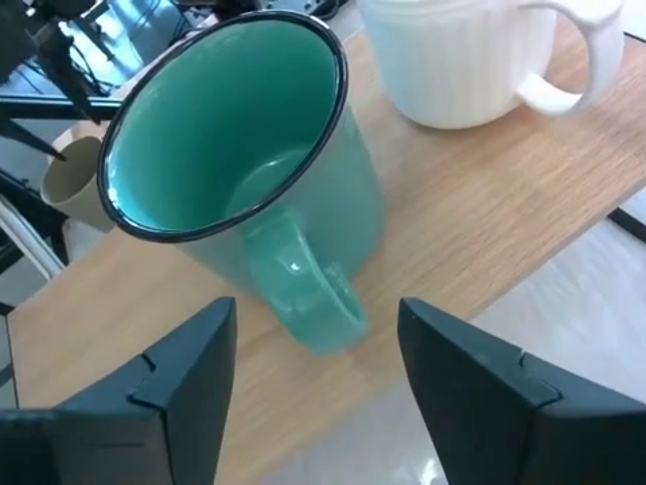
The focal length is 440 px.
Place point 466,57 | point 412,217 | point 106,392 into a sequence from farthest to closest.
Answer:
1. point 412,217
2. point 466,57
3. point 106,392

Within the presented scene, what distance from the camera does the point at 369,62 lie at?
288 millimetres

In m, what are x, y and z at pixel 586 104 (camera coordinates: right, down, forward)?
(0.101, -0.053, 0.177)

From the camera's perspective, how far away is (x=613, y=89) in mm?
222

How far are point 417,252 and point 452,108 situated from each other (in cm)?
7.1

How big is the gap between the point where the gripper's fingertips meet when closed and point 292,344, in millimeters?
113

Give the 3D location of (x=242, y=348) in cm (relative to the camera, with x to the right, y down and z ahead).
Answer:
(-4.2, 5.5, 22.7)

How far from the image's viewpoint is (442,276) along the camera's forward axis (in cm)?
20.4

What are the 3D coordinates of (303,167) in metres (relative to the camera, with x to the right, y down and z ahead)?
(-0.007, -0.025, 0.144)

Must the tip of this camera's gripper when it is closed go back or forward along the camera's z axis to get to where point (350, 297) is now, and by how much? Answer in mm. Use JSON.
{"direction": "forward", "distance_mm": 65}

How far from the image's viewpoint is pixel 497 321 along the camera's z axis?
328 mm

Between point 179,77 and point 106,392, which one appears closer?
point 106,392

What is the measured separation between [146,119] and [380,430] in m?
0.26

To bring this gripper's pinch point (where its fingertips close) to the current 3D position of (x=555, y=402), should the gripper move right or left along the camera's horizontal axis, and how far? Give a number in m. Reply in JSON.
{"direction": "right", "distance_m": 0.031}

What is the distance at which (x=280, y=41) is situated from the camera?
19.2cm

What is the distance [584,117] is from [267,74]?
0.506 ft

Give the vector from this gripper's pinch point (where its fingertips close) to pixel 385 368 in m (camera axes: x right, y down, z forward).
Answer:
(0.026, 0.037, 0.084)

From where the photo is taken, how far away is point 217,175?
239 millimetres

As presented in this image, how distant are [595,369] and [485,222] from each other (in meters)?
0.16

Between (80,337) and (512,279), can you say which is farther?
(80,337)

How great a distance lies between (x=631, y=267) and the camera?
0.32m

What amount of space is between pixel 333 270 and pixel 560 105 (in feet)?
0.39

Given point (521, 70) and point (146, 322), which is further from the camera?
point (146, 322)

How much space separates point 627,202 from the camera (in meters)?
0.33

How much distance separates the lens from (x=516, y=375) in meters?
0.07

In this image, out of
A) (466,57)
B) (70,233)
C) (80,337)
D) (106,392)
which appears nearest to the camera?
(106,392)

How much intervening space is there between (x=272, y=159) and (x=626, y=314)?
25.4 cm
